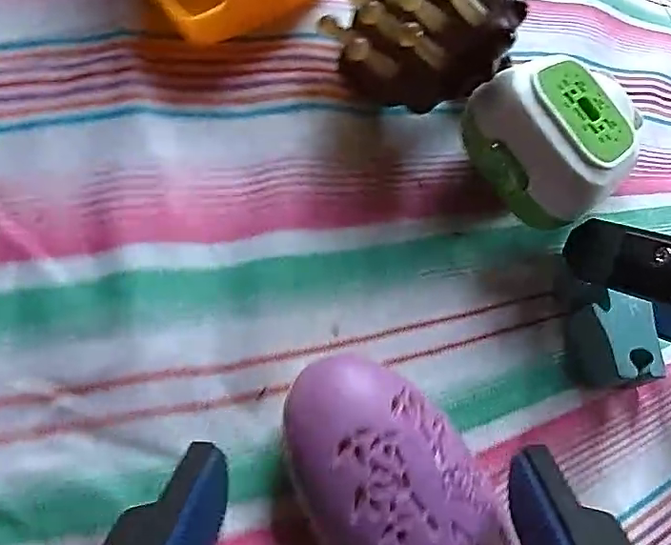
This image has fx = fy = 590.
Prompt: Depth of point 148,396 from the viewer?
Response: 12.6 centimeters

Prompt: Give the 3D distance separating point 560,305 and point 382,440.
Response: 9.8 centimeters

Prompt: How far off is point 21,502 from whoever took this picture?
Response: 10.6 centimeters

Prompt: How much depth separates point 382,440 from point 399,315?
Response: 4.7 centimeters

